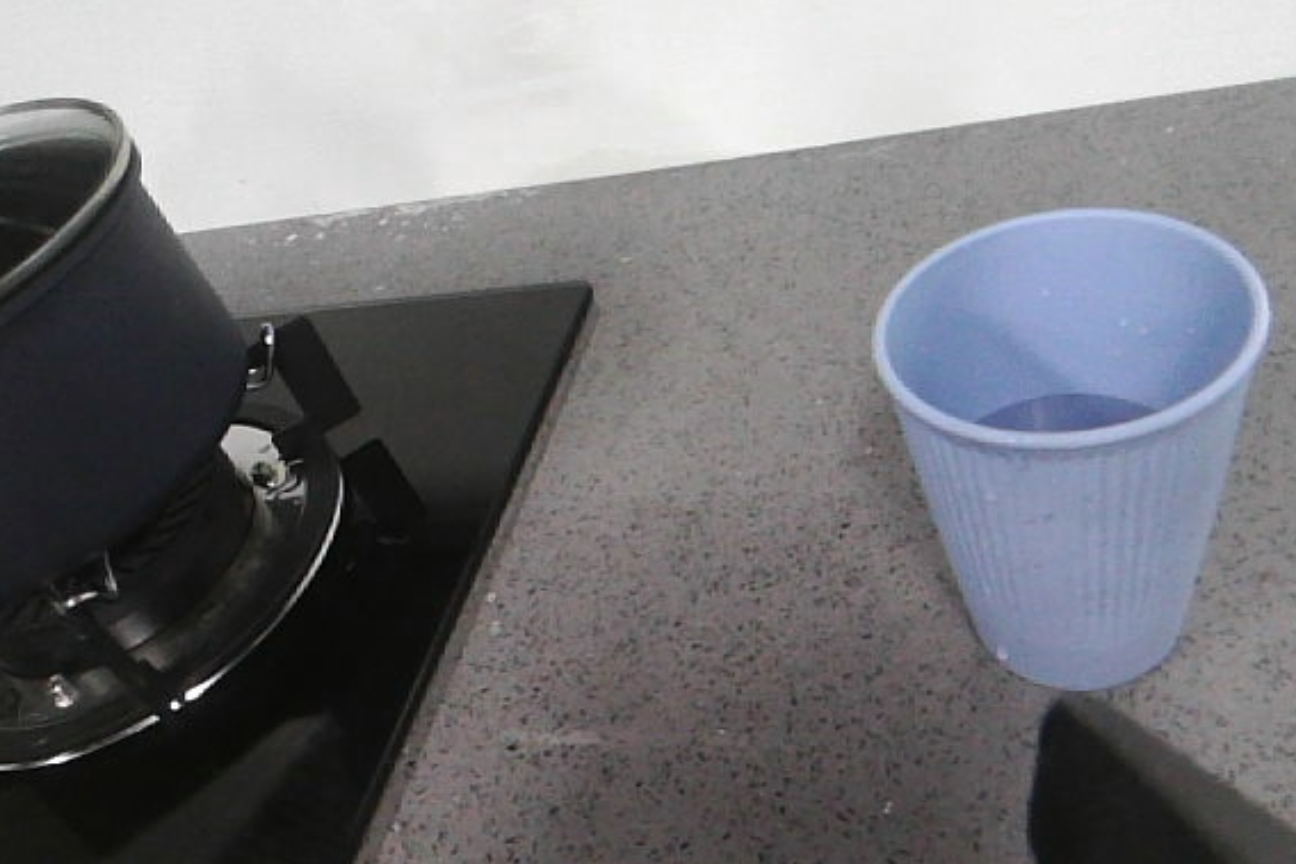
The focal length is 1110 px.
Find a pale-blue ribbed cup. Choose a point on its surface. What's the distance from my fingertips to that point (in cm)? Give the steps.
Where the fingertips would meet: at (702, 788), depth ≈ 11.7 cm
Pale-blue ribbed cup: at (1105, 331), depth ≈ 28.3 cm
Ahead = object depth - fingertip depth = 28.3 - 11.7 = 16.6 cm
Right of the fingertips ≈ 10.3 cm
Down from the fingertips ≈ -7.0 cm
Straight-line distance = sqrt(ahead^2 + right^2 + down^2) = sqrt(16.6^2 + 10.3^2 + (-7.0)^2) = 20.8 cm
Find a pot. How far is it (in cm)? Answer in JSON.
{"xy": [101, 354], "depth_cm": 32.2}
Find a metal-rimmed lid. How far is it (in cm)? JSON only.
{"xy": [39, 165], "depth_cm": 36.5}
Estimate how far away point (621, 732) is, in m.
0.328
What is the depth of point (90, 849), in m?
0.338
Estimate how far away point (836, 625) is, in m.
0.335
